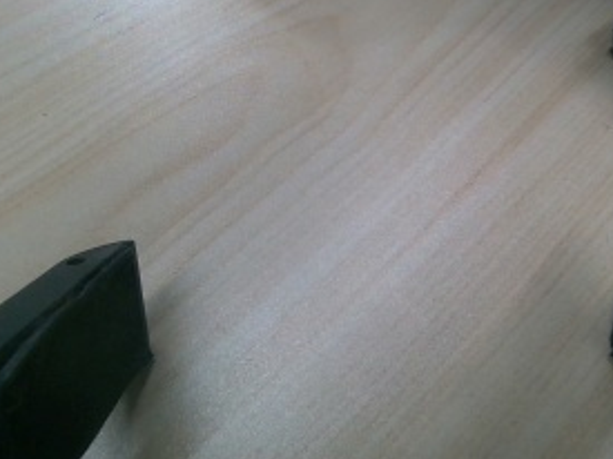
Order the surface at (21, 397) and the surface at (353, 346) by distance to the camera: which is closest?

the surface at (21, 397)

is the surface at (438, 382) nearer to camera compared to the surface at (179, 194)
Yes or no?

yes

What is the depth value of the surface at (134, 277) in cm?

8.2cm

Give me the range from the camera to the surface at (491, 451). Use cm.

8.9cm

What's the distance between the surface at (134, 277) and the surface at (571, 368) in cm?

8.5cm

